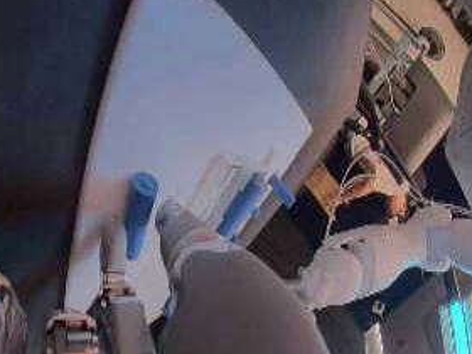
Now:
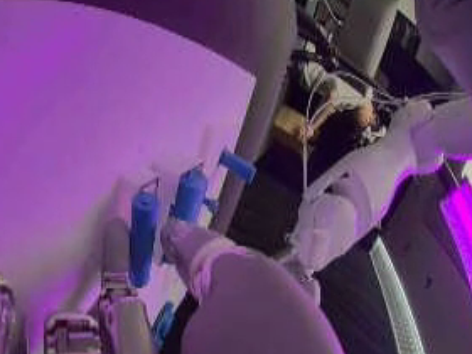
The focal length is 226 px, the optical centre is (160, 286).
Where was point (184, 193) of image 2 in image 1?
[250, 185]
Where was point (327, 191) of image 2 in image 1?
[344, 246]
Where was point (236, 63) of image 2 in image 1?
[301, 106]
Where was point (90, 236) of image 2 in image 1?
[189, 179]
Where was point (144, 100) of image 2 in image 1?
[249, 110]
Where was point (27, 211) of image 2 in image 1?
[177, 135]
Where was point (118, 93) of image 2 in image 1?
[241, 98]
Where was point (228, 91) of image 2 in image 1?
[292, 130]
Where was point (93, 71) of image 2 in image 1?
[238, 78]
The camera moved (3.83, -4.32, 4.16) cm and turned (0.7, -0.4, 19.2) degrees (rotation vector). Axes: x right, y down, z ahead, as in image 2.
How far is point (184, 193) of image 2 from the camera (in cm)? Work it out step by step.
Same point in image 1: (250, 185)
Lens distortion: too large to triangulate
Depth by eye ≈ 14.5 cm
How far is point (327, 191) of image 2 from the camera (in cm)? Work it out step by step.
Same point in image 1: (344, 246)
Lens distortion: too large to triangulate
Depth by eye ≈ 30.9 cm
